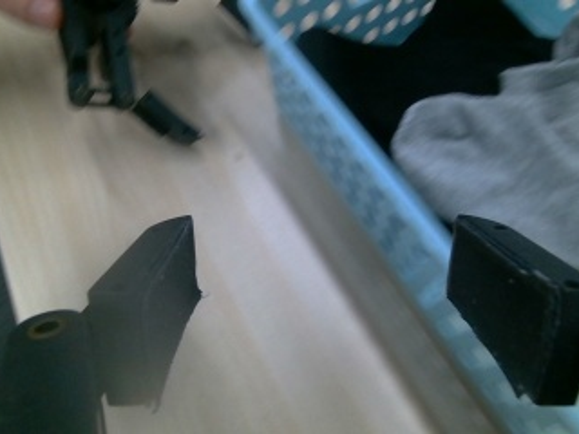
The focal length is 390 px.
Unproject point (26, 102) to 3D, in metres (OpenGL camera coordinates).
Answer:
(-0.185, 0.081, -0.272)

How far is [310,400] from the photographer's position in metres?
0.184

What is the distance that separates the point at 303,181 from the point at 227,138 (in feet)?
0.189

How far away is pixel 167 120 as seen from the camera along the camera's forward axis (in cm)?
22.1

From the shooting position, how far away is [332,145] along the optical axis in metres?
0.184

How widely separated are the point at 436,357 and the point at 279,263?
0.090 meters

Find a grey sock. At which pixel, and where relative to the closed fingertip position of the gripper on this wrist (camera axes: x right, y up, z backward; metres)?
[556,170], offset (0.131, 0.030, -0.091)

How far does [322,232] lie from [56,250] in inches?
5.99

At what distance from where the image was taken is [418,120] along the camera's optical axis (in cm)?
20.7

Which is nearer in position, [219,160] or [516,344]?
[516,344]

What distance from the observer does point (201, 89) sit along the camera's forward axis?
0.869 ft

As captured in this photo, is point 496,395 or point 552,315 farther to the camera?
point 496,395

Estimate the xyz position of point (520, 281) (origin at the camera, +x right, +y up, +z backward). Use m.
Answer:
(0.043, -0.012, -0.073)

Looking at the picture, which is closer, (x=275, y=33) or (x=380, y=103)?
(x=275, y=33)

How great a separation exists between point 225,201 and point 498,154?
0.501 feet

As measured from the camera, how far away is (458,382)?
0.595 ft

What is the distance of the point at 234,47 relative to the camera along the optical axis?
0.278 m

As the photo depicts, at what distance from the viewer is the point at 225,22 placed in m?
0.288
